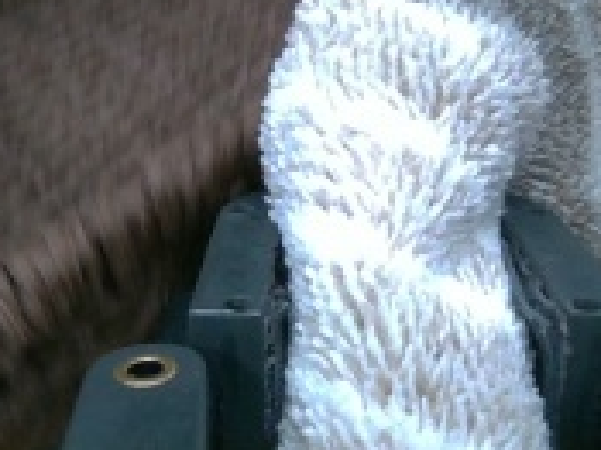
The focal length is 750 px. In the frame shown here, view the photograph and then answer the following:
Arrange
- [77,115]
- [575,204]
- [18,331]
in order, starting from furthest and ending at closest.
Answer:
[77,115], [18,331], [575,204]

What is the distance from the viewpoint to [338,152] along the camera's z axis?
9.0 cm

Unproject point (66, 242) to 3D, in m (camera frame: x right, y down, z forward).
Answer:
(-0.043, 0.003, 0.137)

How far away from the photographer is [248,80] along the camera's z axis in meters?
0.283

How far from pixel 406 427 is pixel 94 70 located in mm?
250

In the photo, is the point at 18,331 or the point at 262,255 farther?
the point at 18,331

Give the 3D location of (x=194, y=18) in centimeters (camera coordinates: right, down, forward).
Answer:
(-4.4, -8.6, 31.0)

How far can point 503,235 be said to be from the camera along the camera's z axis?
9.7 cm

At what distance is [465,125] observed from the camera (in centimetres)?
9.1

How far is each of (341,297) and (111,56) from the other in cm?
24.2

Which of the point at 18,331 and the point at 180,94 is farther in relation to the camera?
the point at 180,94

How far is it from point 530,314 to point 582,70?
0.034 m

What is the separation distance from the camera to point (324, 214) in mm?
89

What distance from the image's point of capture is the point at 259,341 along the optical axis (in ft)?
0.253

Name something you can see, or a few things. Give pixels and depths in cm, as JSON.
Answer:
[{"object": "towel", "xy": [485, 135], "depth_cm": 9.2}]

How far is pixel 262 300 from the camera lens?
0.079 meters

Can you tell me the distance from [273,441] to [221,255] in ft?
0.073

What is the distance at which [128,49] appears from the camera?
11.86 inches
